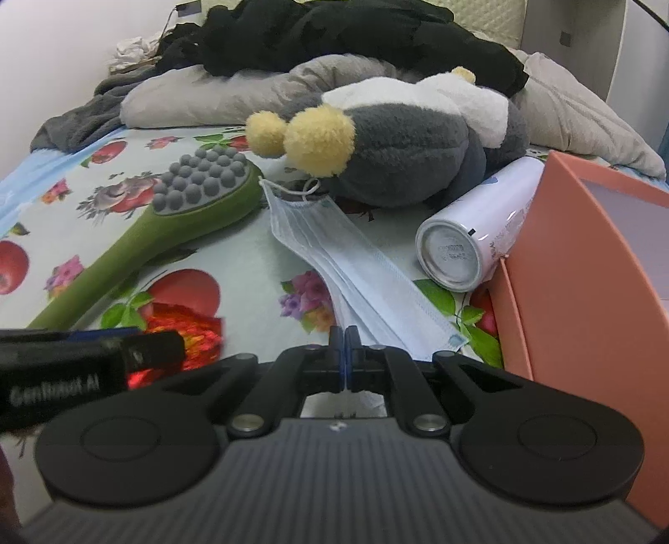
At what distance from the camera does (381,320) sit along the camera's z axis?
0.194 metres

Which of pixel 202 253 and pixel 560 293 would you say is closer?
pixel 560 293

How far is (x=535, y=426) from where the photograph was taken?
52mm

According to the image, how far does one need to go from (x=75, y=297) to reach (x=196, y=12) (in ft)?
6.419

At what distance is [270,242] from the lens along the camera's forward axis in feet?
0.833

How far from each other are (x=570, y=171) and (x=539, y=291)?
0.229ft

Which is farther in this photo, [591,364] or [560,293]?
[560,293]

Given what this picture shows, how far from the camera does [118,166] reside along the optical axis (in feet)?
1.136

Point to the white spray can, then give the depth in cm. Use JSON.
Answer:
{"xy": [477, 233], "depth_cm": 18.8}

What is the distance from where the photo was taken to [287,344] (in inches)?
7.53

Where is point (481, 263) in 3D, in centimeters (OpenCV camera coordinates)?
(9.7, -0.5, 19.0)

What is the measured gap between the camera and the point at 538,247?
0.155 metres

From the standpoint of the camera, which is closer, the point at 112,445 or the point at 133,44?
the point at 112,445

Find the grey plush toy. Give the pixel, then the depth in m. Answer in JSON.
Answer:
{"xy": [401, 153], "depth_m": 0.196}

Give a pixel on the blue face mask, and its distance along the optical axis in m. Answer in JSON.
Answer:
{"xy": [356, 275], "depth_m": 0.216}

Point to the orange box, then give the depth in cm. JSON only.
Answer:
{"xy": [587, 267], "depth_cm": 10.7}

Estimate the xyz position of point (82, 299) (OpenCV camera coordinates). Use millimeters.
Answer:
(-197, 24, 184)

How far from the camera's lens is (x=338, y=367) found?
104 millimetres

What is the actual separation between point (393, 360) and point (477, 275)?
0.419 feet

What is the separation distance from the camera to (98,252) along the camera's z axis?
24.2 cm

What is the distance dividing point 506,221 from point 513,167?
103 mm
